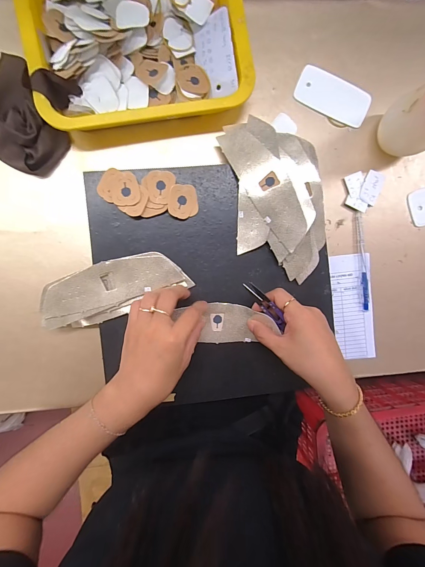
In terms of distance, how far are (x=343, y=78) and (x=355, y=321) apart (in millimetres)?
337

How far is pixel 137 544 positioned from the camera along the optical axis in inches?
7.81

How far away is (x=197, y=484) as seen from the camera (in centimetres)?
23.4

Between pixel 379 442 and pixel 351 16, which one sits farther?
pixel 351 16

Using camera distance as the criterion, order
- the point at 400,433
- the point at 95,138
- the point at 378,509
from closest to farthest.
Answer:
the point at 378,509
the point at 95,138
the point at 400,433

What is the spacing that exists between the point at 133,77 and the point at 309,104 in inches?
9.21

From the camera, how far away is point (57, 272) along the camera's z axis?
1.185ft

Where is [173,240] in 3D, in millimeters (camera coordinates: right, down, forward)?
(-50, -54, 351)

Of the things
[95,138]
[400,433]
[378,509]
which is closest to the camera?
[378,509]

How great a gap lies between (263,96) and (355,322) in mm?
338

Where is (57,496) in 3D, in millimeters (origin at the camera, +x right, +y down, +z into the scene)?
(-160, 220, 285)

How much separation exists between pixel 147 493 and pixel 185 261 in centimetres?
24.0

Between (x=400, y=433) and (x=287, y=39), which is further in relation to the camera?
(x=400, y=433)

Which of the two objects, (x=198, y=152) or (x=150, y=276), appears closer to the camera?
(x=150, y=276)

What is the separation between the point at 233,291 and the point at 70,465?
0.256 meters

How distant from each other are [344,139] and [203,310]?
30.8cm

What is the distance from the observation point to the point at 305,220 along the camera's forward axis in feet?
1.095

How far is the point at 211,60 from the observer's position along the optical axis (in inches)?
13.59

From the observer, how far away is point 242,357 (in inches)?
14.31

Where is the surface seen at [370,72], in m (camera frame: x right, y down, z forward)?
(0.217, -0.289, 0.378)

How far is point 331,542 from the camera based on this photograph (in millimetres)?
191

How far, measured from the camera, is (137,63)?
335mm

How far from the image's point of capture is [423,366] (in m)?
0.413
